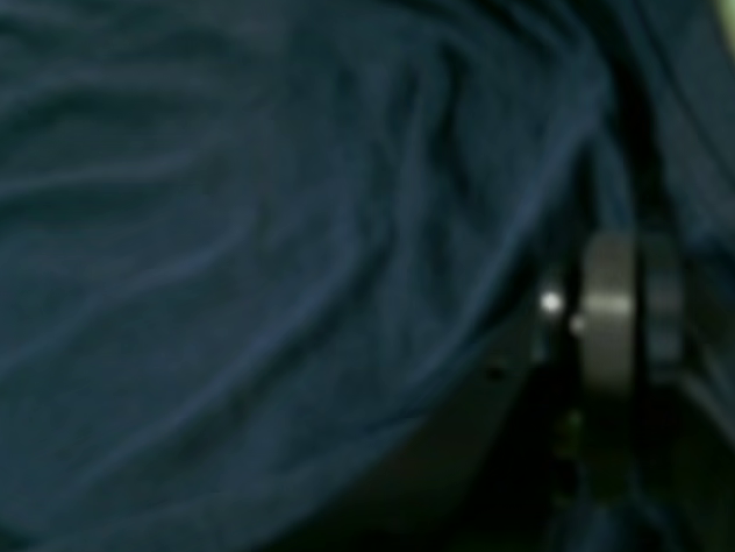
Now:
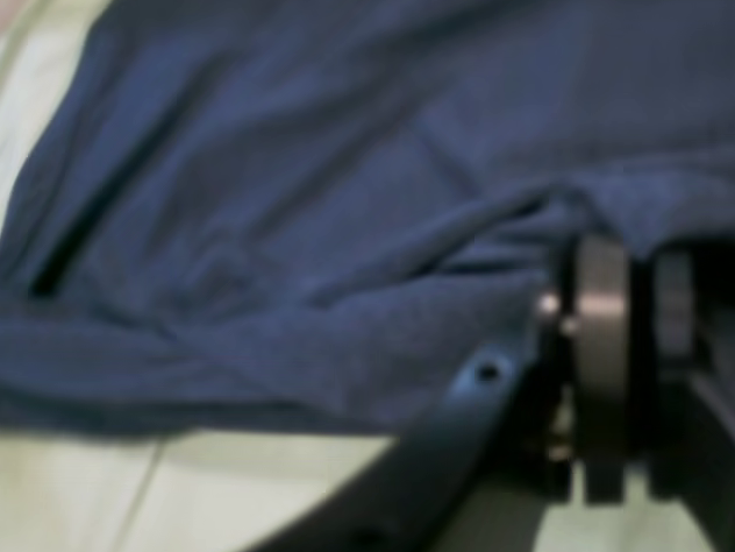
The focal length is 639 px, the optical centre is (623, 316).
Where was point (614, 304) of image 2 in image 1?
moved
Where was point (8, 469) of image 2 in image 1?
out of view
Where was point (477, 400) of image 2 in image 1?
on the gripper
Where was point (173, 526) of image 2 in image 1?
out of view
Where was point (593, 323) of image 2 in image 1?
moved
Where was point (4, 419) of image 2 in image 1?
out of view
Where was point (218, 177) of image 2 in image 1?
out of view
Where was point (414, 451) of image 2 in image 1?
on the gripper
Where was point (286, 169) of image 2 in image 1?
out of view
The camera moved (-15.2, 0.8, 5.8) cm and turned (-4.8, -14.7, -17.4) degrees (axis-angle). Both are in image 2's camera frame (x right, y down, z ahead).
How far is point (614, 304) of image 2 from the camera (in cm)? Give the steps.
Same point in image 1: it moved, so can't triangulate
Depth by eye ≈ 9.3 cm
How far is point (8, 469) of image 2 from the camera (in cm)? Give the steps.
Same point in image 1: out of view, so can't triangulate
Depth by eye ≈ 29.7 cm
